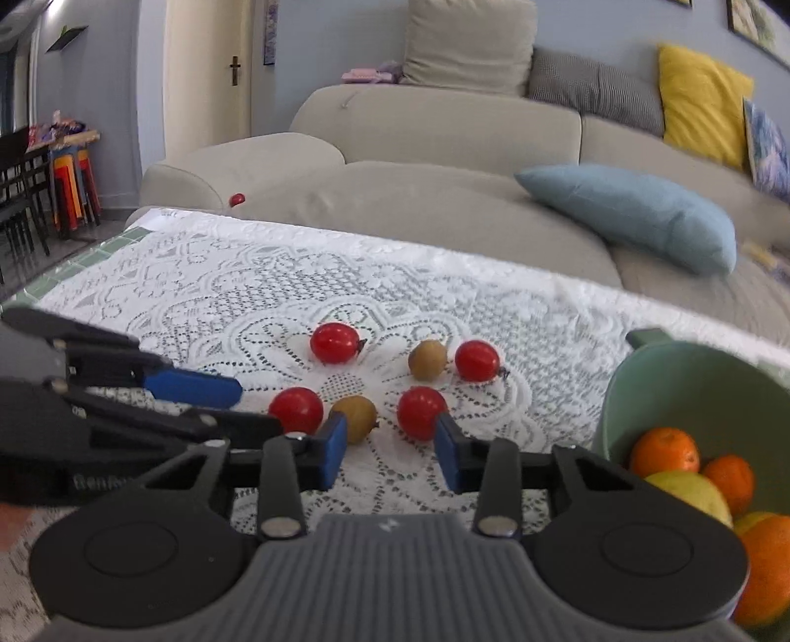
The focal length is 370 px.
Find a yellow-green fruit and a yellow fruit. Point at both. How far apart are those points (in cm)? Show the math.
Yellow-green fruit: at (360, 413), depth ≈ 19.7 cm
Yellow fruit: at (429, 357), depth ≈ 24.2 cm
Offset across the image ≈ 5.0 cm
Depth offset = 24.2 - 19.7 = 4.5 cm
Total distance = sqrt(offset across the image^2 + depth offset^2) = sqrt(5.0^2 + 4.5^2) = 6.7 cm
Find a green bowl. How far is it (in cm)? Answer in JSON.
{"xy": [695, 388], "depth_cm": 16.3}
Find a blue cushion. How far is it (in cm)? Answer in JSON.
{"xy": [654, 215], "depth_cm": 48.1}
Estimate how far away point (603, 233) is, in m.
0.581
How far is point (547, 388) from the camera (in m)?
0.252
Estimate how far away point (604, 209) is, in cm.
54.6
